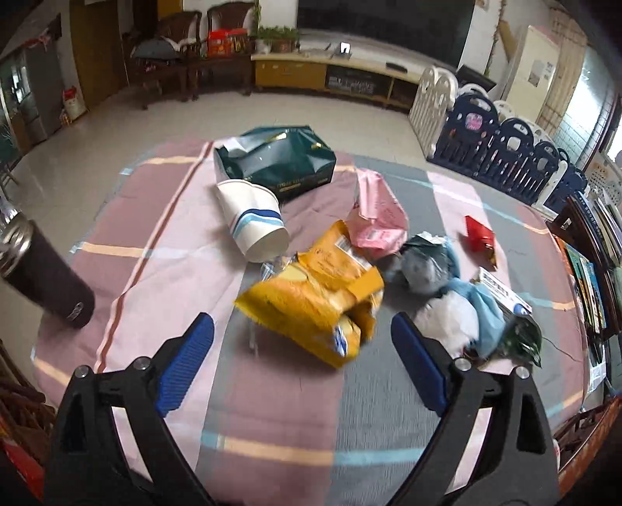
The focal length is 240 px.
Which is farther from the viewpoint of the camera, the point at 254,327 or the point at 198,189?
the point at 198,189

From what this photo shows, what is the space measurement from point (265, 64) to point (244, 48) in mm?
281

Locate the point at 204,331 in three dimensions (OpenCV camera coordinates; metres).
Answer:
(-0.044, 0.037, 0.099)

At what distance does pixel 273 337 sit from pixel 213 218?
0.586 feet

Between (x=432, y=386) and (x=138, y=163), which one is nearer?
(x=432, y=386)

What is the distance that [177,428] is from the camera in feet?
0.511

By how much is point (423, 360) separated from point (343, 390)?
0.505 feet

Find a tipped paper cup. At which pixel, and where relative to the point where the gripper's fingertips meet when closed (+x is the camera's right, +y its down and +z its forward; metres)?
[253, 222], offset (-0.047, -0.062, 0.104)

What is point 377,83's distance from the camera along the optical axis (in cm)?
166.2

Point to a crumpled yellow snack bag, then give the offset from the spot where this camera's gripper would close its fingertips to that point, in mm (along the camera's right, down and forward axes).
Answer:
(319,300), offset (13, 0, 33)

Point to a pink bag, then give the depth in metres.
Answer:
(377, 218), 0.216 metres

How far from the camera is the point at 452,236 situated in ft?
1.063

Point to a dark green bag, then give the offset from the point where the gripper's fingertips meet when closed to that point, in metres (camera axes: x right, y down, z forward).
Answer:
[276,164], offset (-0.031, -0.143, 0.158)

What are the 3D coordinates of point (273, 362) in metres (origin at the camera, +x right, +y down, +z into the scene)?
(-0.026, 0.108, 0.211)

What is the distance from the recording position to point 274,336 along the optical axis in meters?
0.226

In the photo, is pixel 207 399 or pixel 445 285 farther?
pixel 445 285

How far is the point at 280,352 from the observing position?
21.7 centimetres

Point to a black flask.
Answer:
(43, 284)

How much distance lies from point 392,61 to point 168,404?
2.695m

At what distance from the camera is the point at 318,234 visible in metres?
0.304

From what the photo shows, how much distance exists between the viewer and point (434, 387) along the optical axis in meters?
0.063

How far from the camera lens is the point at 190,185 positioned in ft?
1.139

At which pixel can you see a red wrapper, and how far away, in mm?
(478, 234), 289 mm
